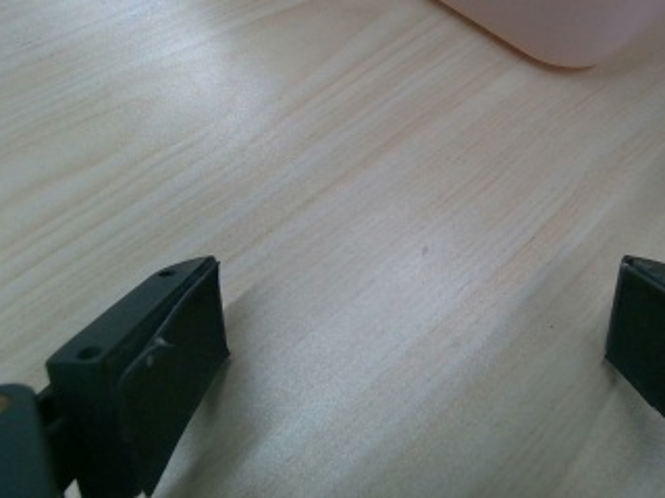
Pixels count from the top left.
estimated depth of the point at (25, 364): 10.3 cm
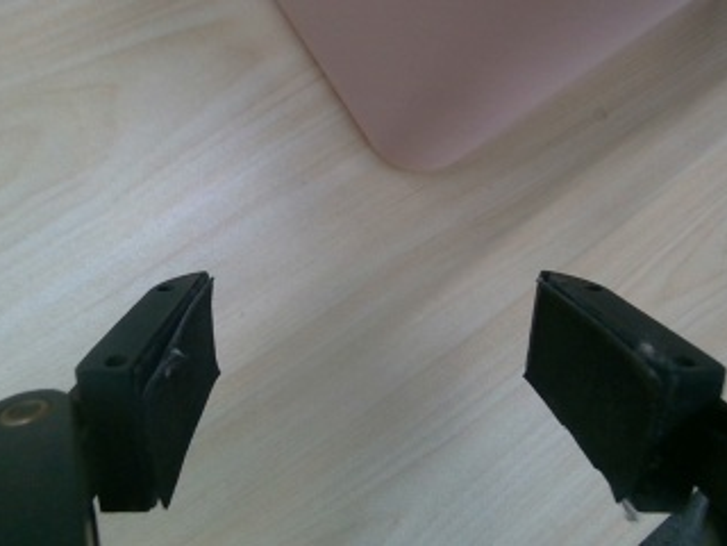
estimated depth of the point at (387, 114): 19.2 cm
